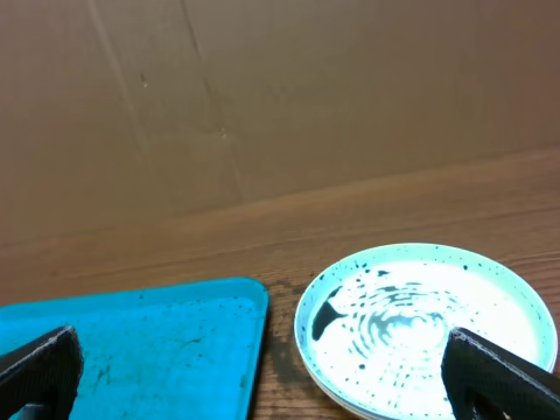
Camera-to-spot at pixel (1,365) range?

6.8 cm

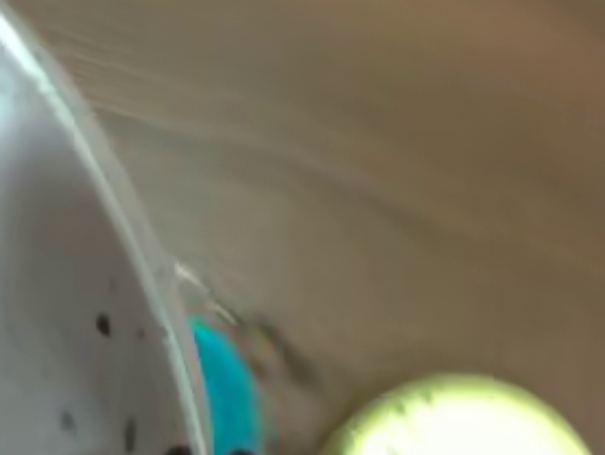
Camera-to-spot at pixel (457,132) range?

41.2 cm

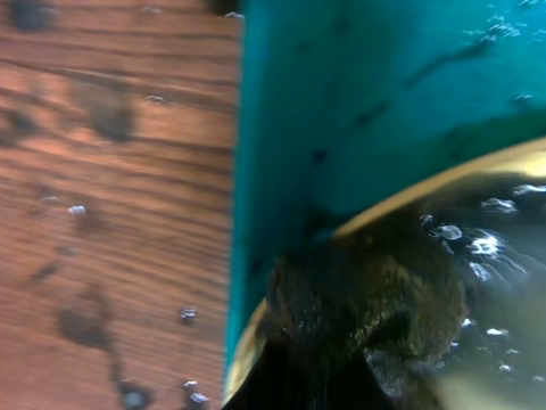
Camera-to-spot at pixel (146,229) range?

11.2 cm

